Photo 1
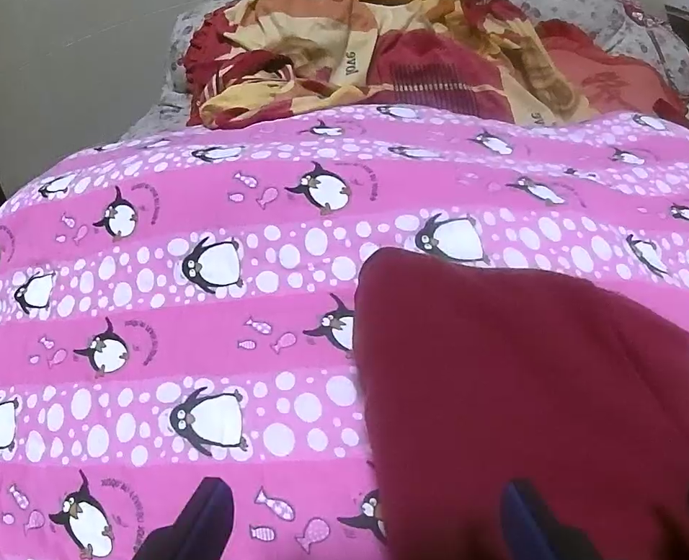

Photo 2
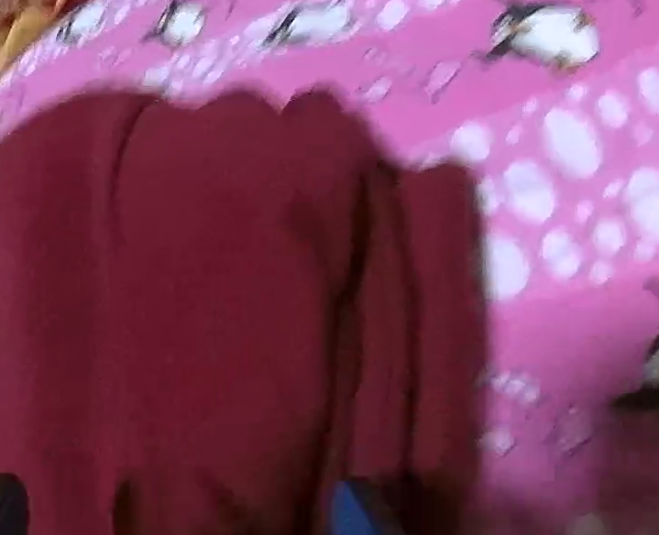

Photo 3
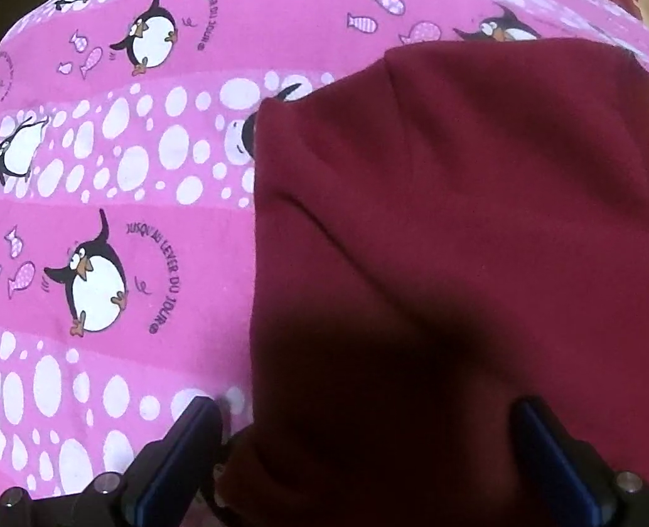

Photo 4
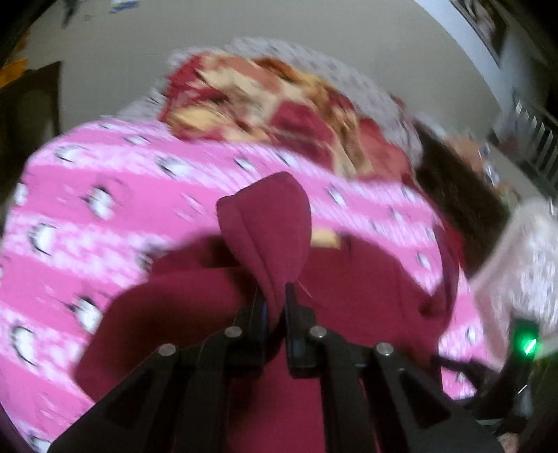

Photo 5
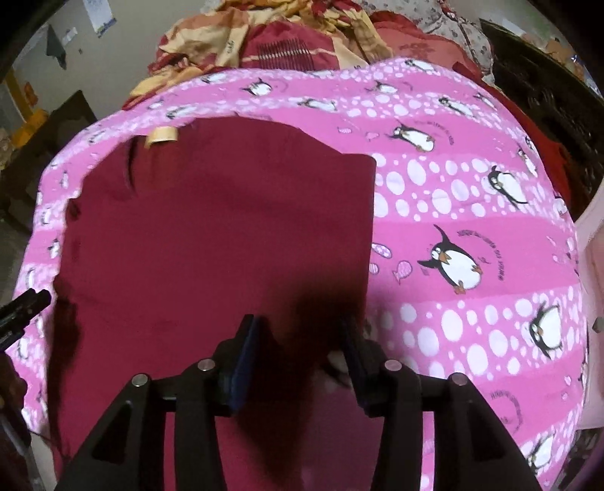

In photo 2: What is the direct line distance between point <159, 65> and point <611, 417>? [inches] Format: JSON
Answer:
{"answer_in": 12.1}
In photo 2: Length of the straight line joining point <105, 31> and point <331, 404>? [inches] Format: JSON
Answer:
{"answer_in": 13.8}
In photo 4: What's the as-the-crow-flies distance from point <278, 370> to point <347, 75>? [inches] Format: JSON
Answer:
{"answer_in": 40.5}
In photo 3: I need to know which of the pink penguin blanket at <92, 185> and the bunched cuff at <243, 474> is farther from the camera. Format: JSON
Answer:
{"answer": "pink penguin blanket"}
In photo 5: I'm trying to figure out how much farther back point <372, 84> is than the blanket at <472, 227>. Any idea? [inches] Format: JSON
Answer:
{"answer_in": 4.4}
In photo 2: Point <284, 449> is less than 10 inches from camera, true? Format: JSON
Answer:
{"answer": true}
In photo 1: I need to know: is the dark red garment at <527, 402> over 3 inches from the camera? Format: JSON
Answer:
{"answer": true}
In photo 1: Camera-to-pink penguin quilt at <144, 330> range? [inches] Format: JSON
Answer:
{"answer_in": 12.9}
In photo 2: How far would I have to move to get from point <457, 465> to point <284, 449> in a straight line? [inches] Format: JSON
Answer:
{"answer_in": 2.2}
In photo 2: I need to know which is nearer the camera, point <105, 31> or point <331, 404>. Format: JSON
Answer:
{"answer": "point <331, 404>"}
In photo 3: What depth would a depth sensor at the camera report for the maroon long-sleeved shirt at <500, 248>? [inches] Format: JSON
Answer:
{"answer_in": 4.8}
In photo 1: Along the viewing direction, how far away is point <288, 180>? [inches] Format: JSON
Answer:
{"answer_in": 15.1}
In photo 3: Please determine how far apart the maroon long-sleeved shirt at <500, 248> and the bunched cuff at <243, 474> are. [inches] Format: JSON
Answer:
{"answer_in": 4.4}
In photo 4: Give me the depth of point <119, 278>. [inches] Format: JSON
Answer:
{"answer_in": 7.7}
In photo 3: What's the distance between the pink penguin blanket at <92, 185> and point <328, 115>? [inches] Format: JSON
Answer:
{"answer_in": 4.9}
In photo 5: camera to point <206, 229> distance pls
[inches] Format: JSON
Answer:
{"answer_in": 7.0}
